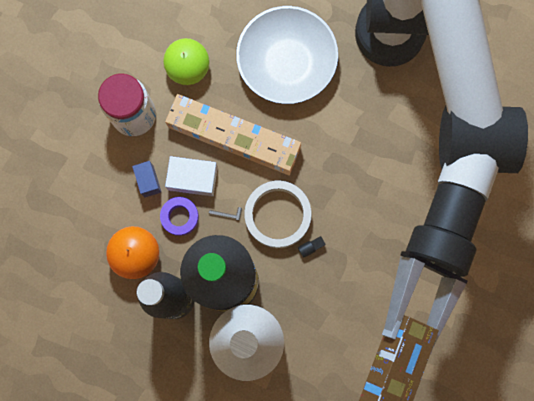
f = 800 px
**Question:** From the camera, how far is the bottle near (219, 273)? Give it in millimeters.
**Answer:** 869

**Question:** From the camera, how far is the jar near (127, 104)? Give it in millimeters.
**Answer:** 1110

**Question:** From the camera, how far is the hex key near (227, 215)? Give it in millimeters.
**Answer:** 1187

**Question:** From the camera, how far is the spot at pixel (287, 74)? Give it in millimeters.
**Answer:** 1221

**Question:** From the camera, how far is the spot at pixel (264, 256)? Give it in millimeters.
**Answer:** 1183

**Question:** From the camera, how far is the spot at pixel (170, 187)? Give it in millimeters.
**Answer:** 1169

